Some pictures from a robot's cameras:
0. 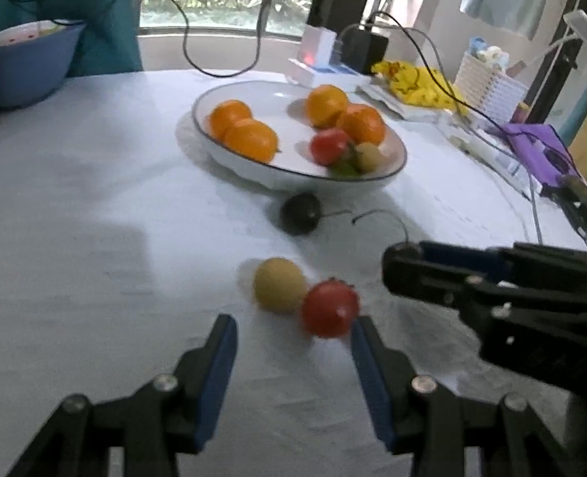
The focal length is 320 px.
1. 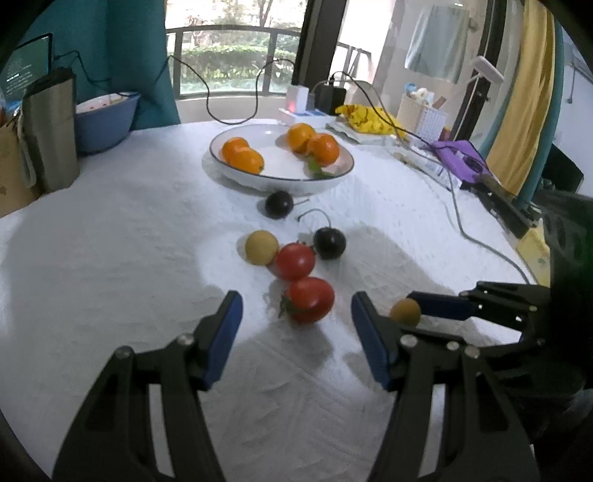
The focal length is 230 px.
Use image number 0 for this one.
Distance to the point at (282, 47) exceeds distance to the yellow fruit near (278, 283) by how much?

around 60.7 inches

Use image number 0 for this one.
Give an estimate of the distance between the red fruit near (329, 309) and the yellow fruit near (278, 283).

around 1.0 inches

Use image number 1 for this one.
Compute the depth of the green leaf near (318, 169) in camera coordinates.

around 10.5 inches

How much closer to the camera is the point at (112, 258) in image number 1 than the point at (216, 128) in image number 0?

3.2 inches

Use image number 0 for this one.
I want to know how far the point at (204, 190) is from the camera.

around 8.0 inches

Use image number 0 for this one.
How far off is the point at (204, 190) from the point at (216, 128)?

around 2.1 inches

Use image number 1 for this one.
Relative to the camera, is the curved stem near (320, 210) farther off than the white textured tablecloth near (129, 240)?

yes

